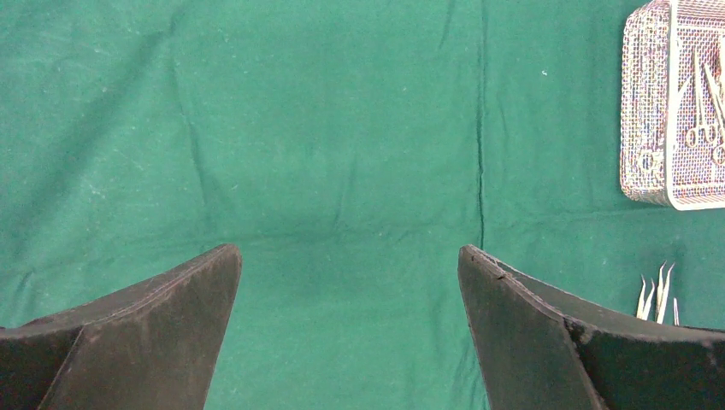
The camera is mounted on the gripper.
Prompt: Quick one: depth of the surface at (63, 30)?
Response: 12.3 inches.

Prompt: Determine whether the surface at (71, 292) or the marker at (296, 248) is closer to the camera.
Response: No marker in this image.

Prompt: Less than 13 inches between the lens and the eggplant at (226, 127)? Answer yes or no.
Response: Not found.

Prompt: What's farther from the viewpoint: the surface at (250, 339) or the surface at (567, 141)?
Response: The surface at (567, 141).

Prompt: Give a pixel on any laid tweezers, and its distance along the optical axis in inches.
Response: (661, 295), 20.0 inches

